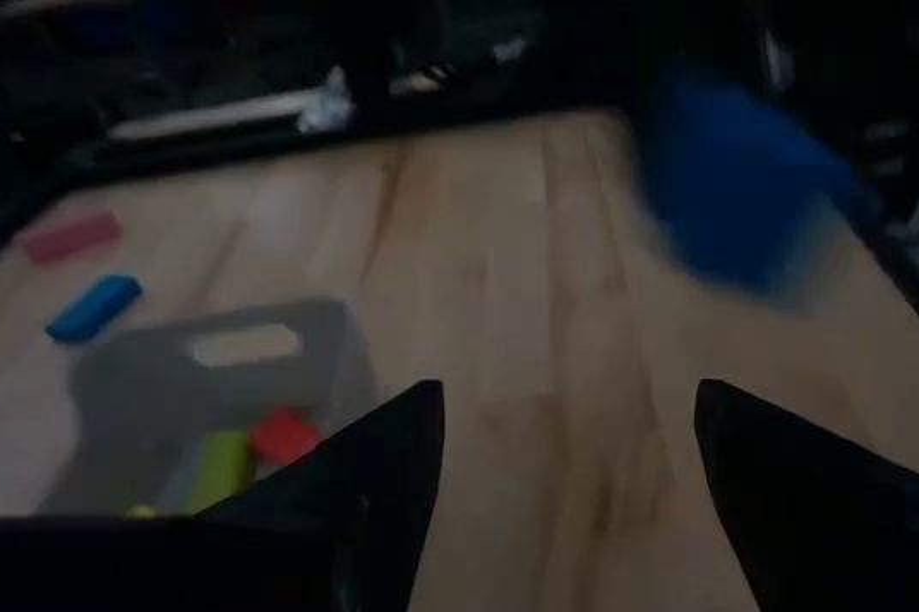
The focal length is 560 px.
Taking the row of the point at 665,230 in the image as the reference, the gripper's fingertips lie below it.
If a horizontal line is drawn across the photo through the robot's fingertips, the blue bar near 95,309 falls above it.
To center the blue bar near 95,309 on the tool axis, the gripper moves 0.33 m left and 0.08 m down.
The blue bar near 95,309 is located 0.44 m from the end effector's fingertips.
